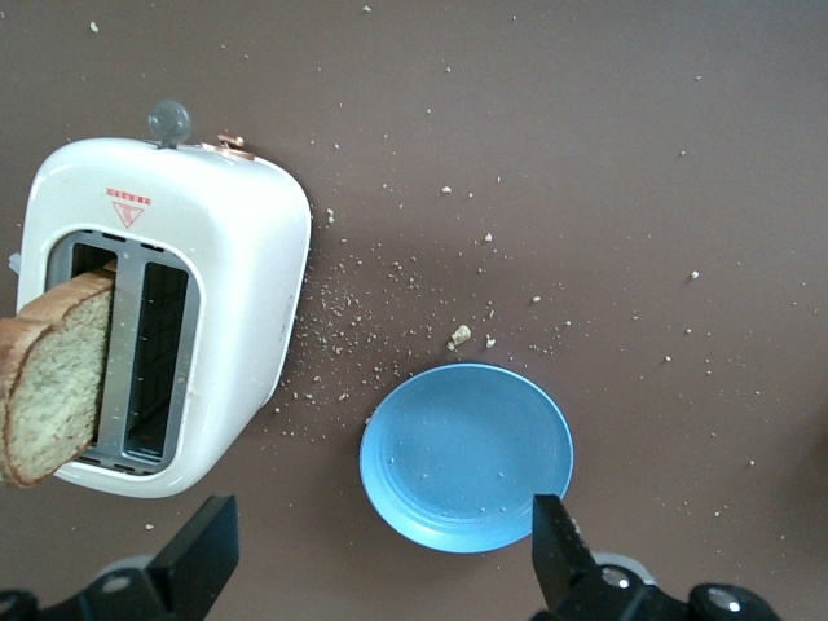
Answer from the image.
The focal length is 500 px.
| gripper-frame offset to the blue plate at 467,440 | right: 0.057 m; down: 0.083 m; forward: 0.306 m |
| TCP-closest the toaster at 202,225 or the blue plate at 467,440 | the toaster |
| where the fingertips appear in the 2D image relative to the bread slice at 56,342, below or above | below |
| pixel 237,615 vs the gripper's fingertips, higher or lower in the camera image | lower |
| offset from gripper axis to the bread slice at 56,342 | left: 0.174 m; up: 0.041 m |
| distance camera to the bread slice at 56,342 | 0.253 m |
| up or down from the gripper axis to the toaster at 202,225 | up |
